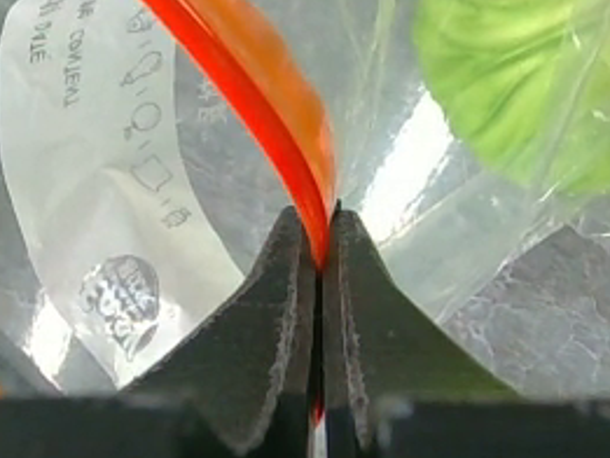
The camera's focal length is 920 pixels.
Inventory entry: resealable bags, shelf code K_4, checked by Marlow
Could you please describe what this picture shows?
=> A dark two-fingered gripper pinches a bright orange-red strip above clear plastic with a white printed panel, with a pale green leafy-looking item at the upper right.
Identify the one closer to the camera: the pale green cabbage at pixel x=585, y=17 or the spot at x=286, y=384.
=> The spot at x=286, y=384.
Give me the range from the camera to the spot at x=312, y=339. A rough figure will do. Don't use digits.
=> Nine centimetres.
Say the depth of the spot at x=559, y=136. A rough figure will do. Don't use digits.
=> Twenty-four centimetres.
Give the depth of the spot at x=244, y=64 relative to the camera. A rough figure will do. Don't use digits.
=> Twelve centimetres.
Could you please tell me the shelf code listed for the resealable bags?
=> K_4
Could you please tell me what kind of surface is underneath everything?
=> A grey, stone-like surface
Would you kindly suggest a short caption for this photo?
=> Gripper holding a clear bag's edge
